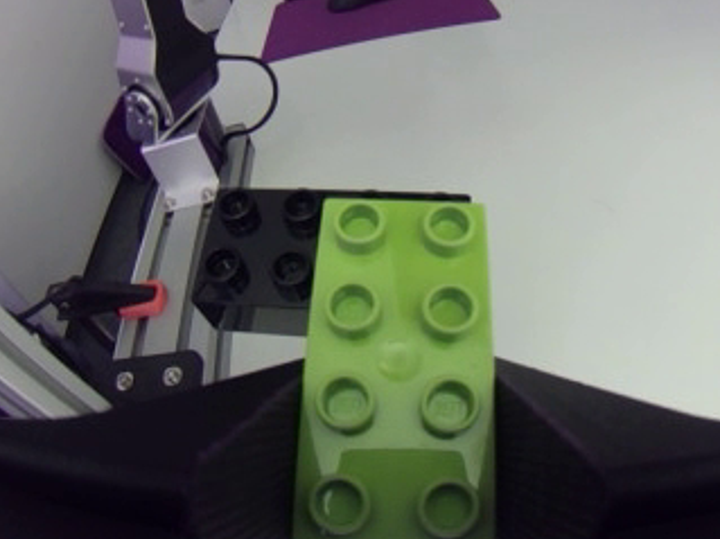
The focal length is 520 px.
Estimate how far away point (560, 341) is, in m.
0.330
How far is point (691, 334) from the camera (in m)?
0.313
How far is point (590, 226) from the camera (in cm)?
39.5
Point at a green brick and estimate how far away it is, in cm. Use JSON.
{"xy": [396, 413], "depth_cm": 8.4}
